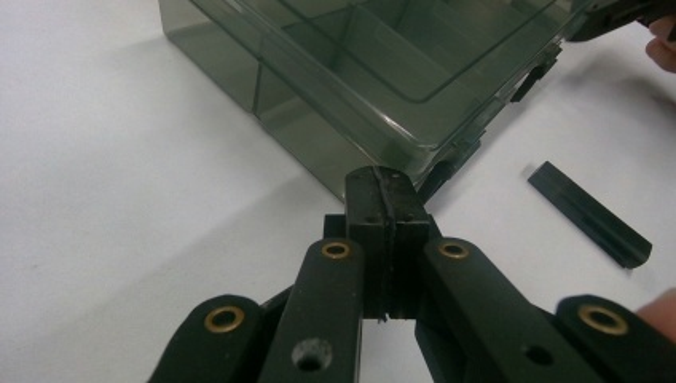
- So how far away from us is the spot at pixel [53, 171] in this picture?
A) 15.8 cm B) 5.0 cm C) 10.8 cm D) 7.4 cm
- C) 10.8 cm
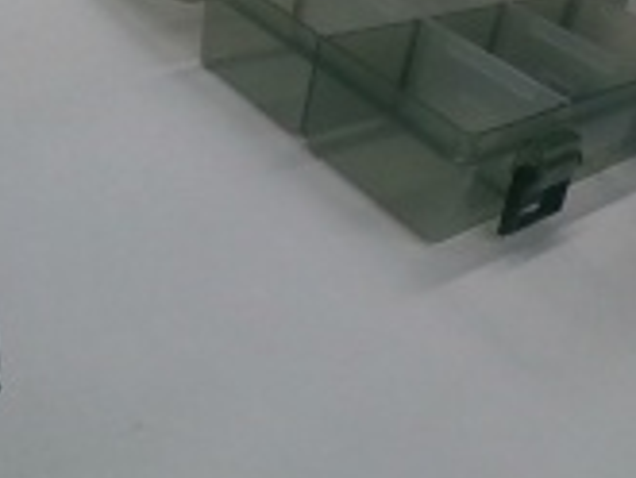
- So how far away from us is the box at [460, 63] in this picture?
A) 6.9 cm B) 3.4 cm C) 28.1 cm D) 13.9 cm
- C) 28.1 cm
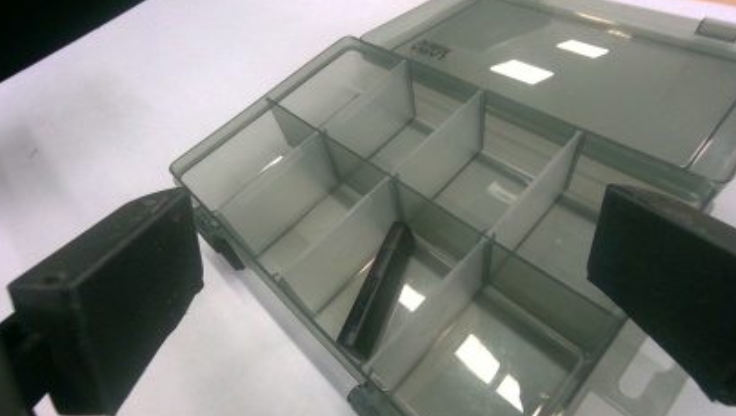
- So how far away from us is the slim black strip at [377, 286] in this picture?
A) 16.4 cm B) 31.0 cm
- A) 16.4 cm
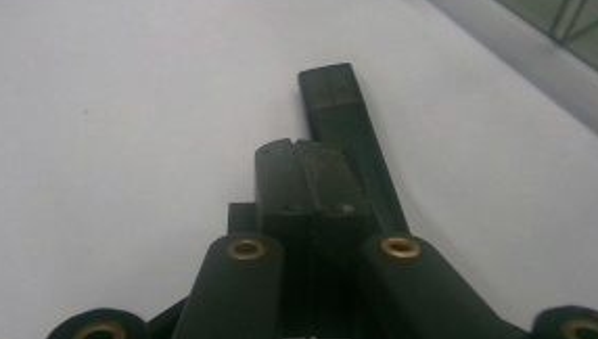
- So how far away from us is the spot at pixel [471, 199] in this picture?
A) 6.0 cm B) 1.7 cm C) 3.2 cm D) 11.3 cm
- D) 11.3 cm
